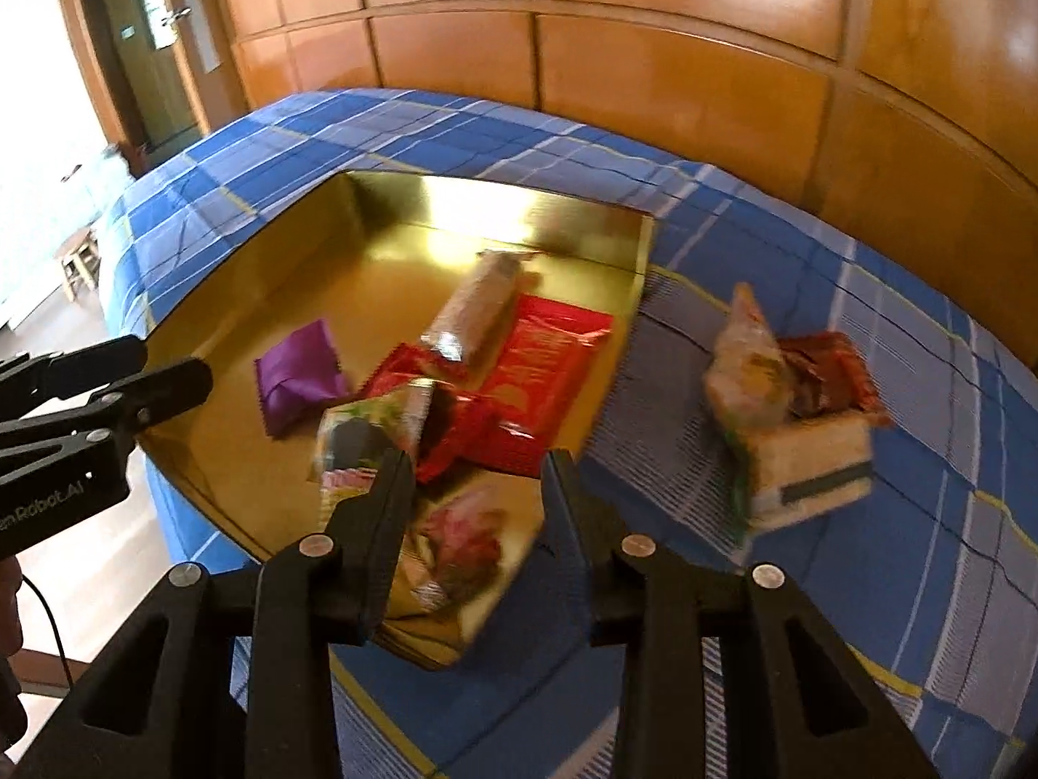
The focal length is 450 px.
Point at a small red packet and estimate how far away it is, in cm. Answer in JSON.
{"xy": [548, 353], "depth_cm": 24.4}
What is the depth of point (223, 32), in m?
1.70
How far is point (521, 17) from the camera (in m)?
0.48
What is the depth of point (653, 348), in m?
0.26
